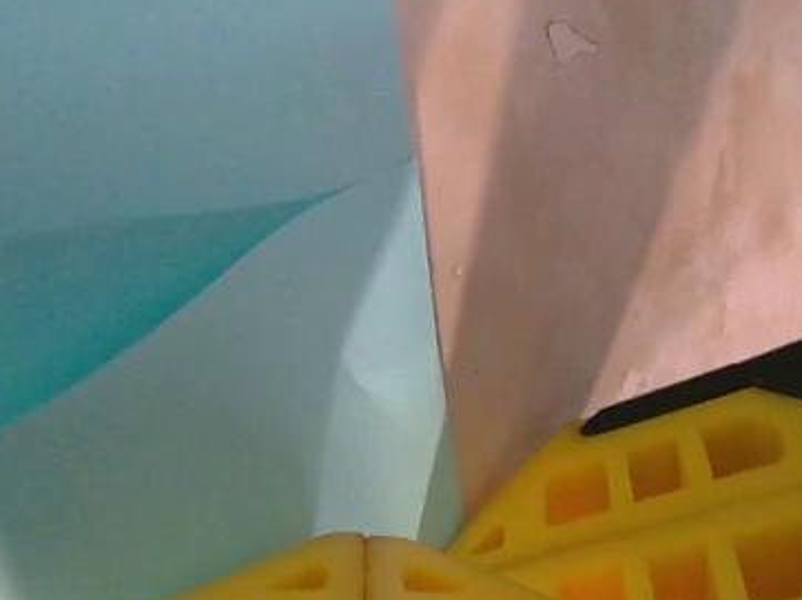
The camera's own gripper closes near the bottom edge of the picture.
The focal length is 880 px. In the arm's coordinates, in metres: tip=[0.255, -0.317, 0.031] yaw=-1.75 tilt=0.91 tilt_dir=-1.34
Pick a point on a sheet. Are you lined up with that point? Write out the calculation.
Sheet: pixel (21, 58)
Spot straight below the gripper: (265, 539)
Offset right in the picture ≈ -0.028 m
Offset up in the picture ≈ 0.054 m
Picture right, in the arm's axes = (cos(yaw), sin(yaw)) = (cos(-1.75), sin(-1.75)) = (-0.178, -0.984)
Picture up, in the arm's axes = (-sin(yaw), cos(yaw)) = (0.984, -0.178)
Move = offset right × picture right + offset up × picture up = -0.028 × (-0.178, -0.984) + 0.054 × (0.984, -0.178) = (0.058, 0.018) m
New position = tip + move = (0.255, -0.317) + (0.058, 0.018) = (0.313, -0.299) m
Length of the move = √(0.058² + 0.018²) = 0.061 m
Lined up (within 0.02 m)? 0.061 ≥ 0.02, so no
